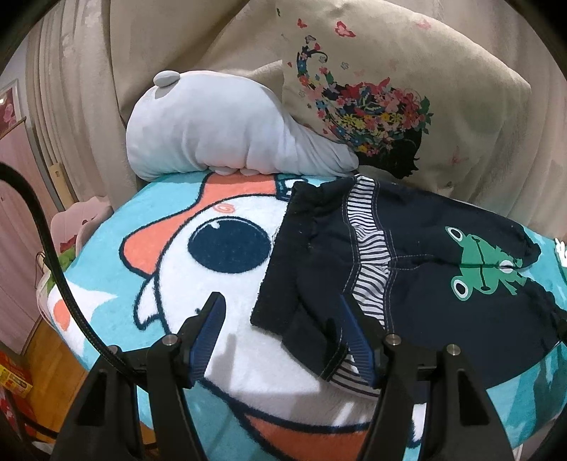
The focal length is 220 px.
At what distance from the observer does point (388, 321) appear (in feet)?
0.516

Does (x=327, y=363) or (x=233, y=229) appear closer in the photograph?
(x=327, y=363)

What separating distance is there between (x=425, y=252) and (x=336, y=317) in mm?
134

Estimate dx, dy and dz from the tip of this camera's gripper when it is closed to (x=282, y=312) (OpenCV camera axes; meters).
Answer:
(0.001, 0.021, 0.029)

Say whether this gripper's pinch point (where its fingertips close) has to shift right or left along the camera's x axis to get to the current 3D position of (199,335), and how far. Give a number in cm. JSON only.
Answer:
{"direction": "left", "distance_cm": 3.4}

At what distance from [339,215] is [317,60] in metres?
0.200

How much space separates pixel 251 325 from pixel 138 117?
398mm

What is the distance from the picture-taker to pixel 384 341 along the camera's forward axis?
72 millimetres

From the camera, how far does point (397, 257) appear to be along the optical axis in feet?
0.656

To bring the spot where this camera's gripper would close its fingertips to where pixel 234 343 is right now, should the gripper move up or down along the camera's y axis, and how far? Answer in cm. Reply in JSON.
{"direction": "down", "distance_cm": 5.0}

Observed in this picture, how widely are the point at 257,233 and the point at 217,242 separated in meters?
0.048

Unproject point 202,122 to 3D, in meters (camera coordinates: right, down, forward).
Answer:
(-0.117, -0.170, 0.273)

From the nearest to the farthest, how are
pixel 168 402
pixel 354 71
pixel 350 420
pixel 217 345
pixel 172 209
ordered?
pixel 168 402
pixel 350 420
pixel 217 345
pixel 354 71
pixel 172 209

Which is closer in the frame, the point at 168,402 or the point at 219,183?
the point at 168,402

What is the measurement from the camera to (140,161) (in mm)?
344

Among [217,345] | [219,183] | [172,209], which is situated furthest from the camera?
[219,183]

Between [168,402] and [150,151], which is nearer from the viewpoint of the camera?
[168,402]

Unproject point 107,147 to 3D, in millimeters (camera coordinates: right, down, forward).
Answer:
(-453, -235, 392)

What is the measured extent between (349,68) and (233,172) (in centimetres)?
25.9

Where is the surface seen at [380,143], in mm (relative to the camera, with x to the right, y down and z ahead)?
(132, -127, 250)

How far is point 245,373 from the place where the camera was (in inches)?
5.53

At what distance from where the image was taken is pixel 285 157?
310 millimetres

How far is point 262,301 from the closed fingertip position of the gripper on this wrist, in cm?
4.2

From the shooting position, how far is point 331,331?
0.446 feet

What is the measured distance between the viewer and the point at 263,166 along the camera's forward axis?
32.5cm

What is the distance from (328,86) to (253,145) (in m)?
0.137

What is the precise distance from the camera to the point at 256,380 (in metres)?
0.137
